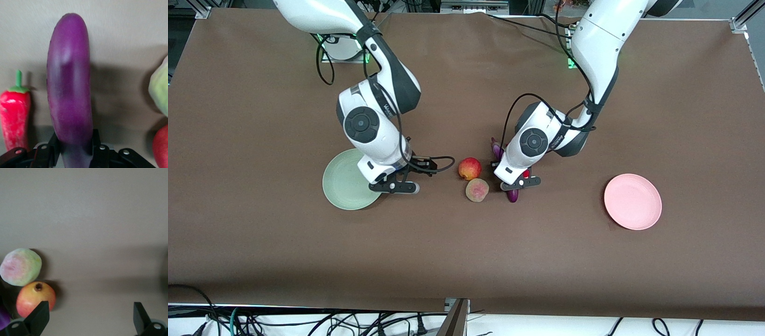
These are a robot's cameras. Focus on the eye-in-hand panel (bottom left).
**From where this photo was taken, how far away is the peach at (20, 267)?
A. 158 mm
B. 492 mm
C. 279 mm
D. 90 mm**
C

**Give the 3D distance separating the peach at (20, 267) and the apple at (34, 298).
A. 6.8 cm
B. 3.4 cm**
A

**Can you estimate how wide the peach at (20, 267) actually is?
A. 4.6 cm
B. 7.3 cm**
B

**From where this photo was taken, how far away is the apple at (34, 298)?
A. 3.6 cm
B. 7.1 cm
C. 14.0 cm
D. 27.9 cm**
D

